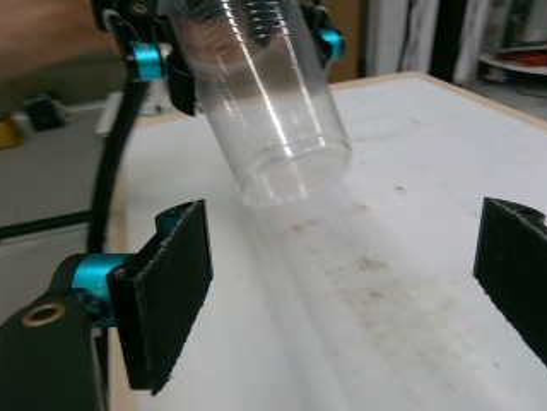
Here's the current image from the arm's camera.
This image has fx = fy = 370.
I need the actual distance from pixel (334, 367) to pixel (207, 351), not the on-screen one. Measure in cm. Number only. 7.9
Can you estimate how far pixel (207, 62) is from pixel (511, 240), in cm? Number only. 11.5
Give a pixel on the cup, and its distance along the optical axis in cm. (276, 103), 13.4 centimetres
